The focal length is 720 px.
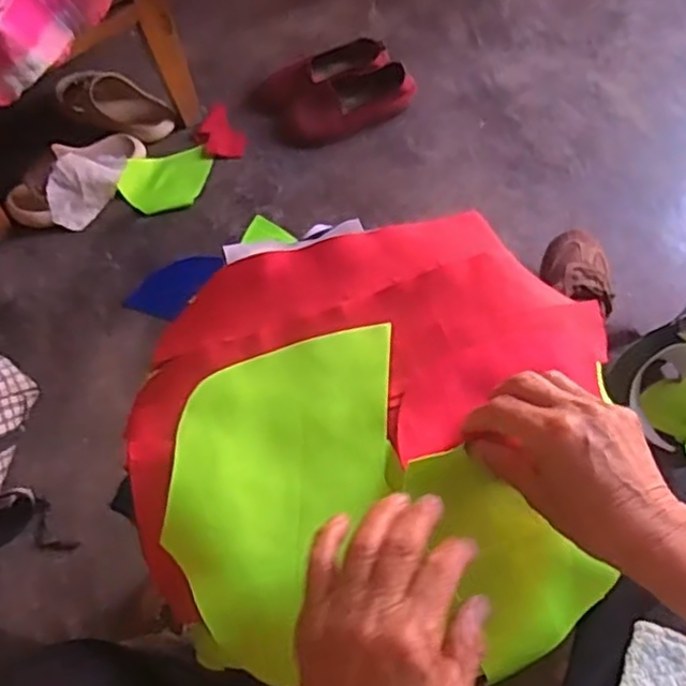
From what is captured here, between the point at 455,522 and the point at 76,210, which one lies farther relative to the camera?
the point at 76,210

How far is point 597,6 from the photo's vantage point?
52.68 inches

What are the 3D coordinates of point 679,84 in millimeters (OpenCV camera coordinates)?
(584, -450, 1249)

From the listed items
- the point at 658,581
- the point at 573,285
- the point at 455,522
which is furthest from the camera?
the point at 573,285

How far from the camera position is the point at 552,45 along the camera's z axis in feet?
4.18

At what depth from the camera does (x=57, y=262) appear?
3.576ft

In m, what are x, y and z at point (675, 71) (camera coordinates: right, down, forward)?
(0.585, -0.478, 1.264)

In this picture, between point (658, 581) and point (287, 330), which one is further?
point (287, 330)

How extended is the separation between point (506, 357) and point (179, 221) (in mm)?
757

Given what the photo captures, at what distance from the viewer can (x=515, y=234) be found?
1.08m

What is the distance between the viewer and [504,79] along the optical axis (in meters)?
1.23

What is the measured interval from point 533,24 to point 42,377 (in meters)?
1.03

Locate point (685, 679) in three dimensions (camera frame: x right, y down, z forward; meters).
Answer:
(0.224, 0.220, 0.470)

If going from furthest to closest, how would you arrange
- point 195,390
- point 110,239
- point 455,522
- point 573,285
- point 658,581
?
point 110,239, point 573,285, point 195,390, point 455,522, point 658,581

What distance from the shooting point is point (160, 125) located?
119.0cm

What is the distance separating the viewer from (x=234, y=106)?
1.29 meters

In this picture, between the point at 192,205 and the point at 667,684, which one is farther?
the point at 192,205

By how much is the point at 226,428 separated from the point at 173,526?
0.228ft

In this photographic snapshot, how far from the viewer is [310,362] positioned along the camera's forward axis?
487mm

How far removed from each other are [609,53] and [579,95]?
129 mm

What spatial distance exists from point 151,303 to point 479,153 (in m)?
0.56

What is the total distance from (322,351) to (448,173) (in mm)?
708

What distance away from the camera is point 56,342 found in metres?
1.02
